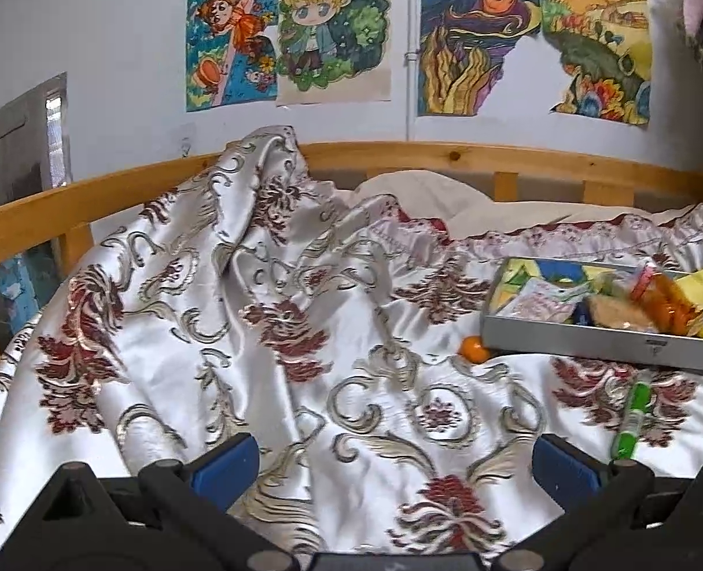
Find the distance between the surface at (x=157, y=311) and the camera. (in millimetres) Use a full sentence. In this image, the depth of the surface at (x=157, y=311) is roughly 350 millimetres.
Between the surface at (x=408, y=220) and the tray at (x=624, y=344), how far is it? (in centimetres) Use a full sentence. distance from the tray at (x=624, y=344) to the surface at (x=408, y=220) is roughly 45 centimetres
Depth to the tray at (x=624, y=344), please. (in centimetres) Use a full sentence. From the lens, the tray at (x=624, y=344) is about 36 centimetres away.
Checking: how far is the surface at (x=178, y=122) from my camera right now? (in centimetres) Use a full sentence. The camera is separated from the surface at (x=178, y=122) by 97 centimetres.
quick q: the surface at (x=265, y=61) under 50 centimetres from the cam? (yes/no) no
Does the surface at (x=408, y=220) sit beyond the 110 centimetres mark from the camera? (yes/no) no
